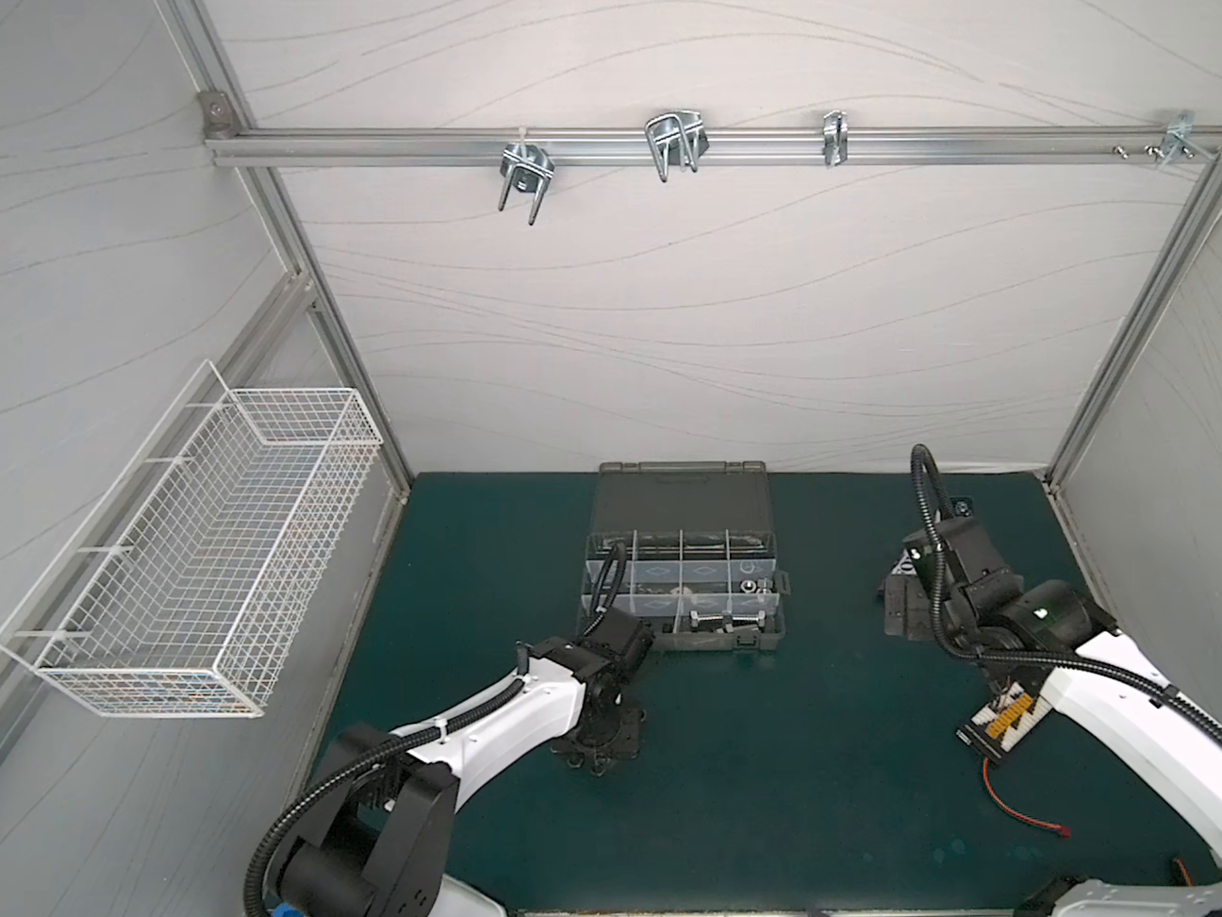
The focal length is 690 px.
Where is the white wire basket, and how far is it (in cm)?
(188, 593), 69.5 cm
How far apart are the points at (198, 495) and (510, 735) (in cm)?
47.4
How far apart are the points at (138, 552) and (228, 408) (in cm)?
20.5
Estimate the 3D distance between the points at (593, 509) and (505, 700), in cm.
64.4
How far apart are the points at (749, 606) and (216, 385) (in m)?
0.722
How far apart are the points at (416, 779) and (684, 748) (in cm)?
50.7
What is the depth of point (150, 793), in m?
0.699
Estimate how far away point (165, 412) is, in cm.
68.3
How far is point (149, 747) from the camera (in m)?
0.695
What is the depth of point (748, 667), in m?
1.023
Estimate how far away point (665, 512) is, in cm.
115.0
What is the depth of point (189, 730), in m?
0.749
